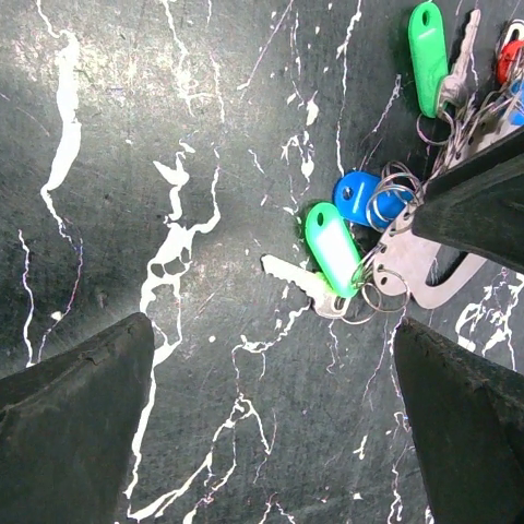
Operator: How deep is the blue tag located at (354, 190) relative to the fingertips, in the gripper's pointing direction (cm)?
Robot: Approximately 7.8 cm.
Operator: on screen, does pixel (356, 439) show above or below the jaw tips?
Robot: Pixel (356, 439) appears below the jaw tips in the shot.
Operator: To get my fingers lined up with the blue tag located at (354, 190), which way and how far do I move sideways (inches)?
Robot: Roughly 1.4 in right.
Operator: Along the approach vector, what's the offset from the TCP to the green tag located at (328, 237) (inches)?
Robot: That'd be 2.3 in.
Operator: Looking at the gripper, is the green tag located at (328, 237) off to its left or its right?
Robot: Going by the photo, right.
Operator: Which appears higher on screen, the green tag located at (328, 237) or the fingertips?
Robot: In the picture, the green tag located at (328, 237) appears higher than the fingertips.
